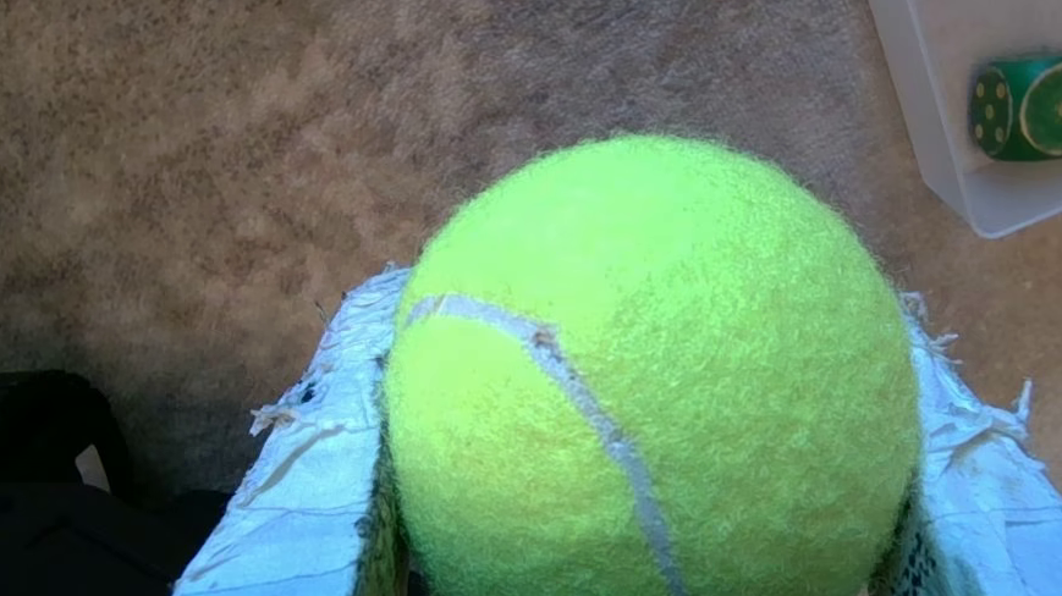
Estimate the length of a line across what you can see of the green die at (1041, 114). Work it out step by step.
True size ≈ 5.1 cm
Opposite edges: (1036, 54), (1045, 159)
Size in pixels = √((1045 - 1036)² + (159 - 54)²) = 105 px
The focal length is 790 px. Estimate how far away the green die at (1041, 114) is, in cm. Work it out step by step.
Depth = focal length · true size / size in pixels = 790 · 5.1 / 105 = 38.4 cm
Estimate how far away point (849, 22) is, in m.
0.42
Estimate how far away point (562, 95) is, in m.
0.43
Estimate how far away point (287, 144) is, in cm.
44.3
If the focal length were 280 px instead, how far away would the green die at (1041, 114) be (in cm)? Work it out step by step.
Depth = focal length · true size / size in pixels = 280 · 5.1 / 105 = 13.6 cm
